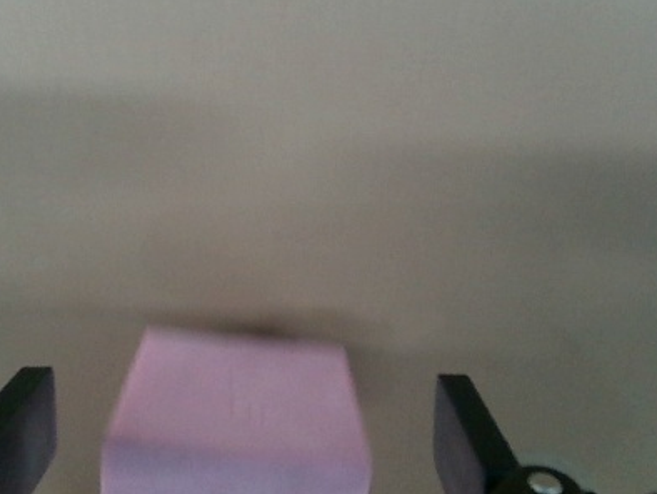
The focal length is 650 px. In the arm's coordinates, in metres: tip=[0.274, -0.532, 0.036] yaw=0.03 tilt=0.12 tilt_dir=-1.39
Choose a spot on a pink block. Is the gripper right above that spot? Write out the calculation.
Pink block: pixel (235, 446)
Spot straight below the gripper: (246, 405)
Offset right in the image ≈ -0.002 m
Offset up in the image ≈ -0.002 m
Image right, in the arm's axes = (cos(yaw), sin(yaw)) = (cos(0.03), sin(0.03)) = (1.000, 0.030)
Image up, in the arm's axes = (-sin(yaw), cos(yaw)) = (-0.030, 1.000)
Move = offset right * image right + offset up * image up = -0.002 * (1.000, 0.030) + (-0.002) * (-0.030, 1.000) = (-0.002, -0.002) m
New position = tip + move = (0.274, -0.532) + (-0.002, -0.002) = (0.272, -0.534) m
Length of the move = sqrt((-0.002)^2 + (-0.002)^2) = 0.003 m
Lined up (within 0.02 m)? 0.003 < 0.02, so yes
